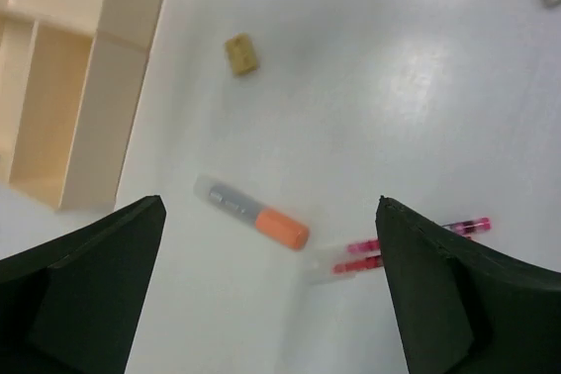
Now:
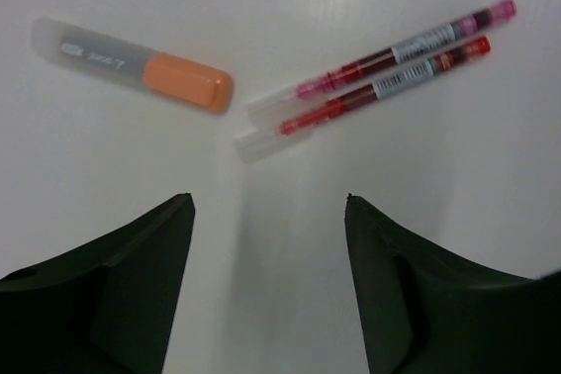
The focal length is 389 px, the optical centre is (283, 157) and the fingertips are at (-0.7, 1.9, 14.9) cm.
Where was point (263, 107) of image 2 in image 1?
[325, 253]
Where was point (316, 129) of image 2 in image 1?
[358, 273]
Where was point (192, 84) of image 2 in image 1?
[284, 231]
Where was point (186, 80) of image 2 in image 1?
[281, 229]
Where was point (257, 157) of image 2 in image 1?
[318, 283]
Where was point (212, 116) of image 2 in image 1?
[293, 252]
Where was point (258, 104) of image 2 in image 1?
[322, 250]
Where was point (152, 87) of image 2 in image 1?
[260, 229]
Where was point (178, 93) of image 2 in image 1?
[275, 236]
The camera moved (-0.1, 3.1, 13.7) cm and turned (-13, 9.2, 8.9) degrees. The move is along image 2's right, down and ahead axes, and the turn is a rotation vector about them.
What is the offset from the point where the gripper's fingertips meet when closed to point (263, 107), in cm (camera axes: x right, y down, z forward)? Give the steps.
In image 1: (325, 253)
Lens distortion: small
With the camera's turn undone = (325, 253) rotated by (13, -9.2, -8.9) degrees = (269, 160)
Shift in y = 160 − 107 = 53 px
Pixels from centre = 160 − 157 = 3 px
Depth = (focal length × move down − pixels from centre × move ahead) / shift = (389 × 3.1 − 3 × 13.7) / 53 = (1205.9 − 41.1) / 53 = 1164.8 / 53 = 22.0 cm
Right of the camera = (x − centre x) × depth / focal length = (263 − 283) × 22.0 / 389 = -1.1 cm
Down from the camera = (y − centre y) × depth / focal length = (107 − 157) × 22.0 / 389 = -2.8 cm
From the fingertips = (right, down, depth) − fingertips = (-1.1, -2.8, 22.0) − (-0.7, 1.9, 14.9) = (-0.4, -4.7, 7.1) cm
Between the fingers? no
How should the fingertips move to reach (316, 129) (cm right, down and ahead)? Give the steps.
In image 1: (358, 273)
Lens distortion: small
With the camera's turn undone = (358, 273) rotated by (13, -9.2, -8.9) degrees = (302, 173)
Shift in y = 173 − 129 = 44 px
Pixels from centre = 173 − 157 = 16 px
Depth = (focal length × move down − pixels from centre × move ahead) / shift = (389 × 3.1 − 16 × 13.7) / 44 = (1205.9 − 219.2) / 44 = 986.7 / 44 = 22.4 cm
Right of the camera = (x − centre x) × depth / focal length = (316 − 283) × 22.4 / 389 = 1.9 cm
Down from the camera = (y − centre y) × depth / focal length = (129 − 157) × 22.4 / 389 = -1.6 cm
From the fingertips = (right, down, depth) − fingertips = (1.9, -1.6, 22.4) − (-0.7, 1.9, 14.9) = (2.6, -3.5, 7.5) cm
Between the fingers? no
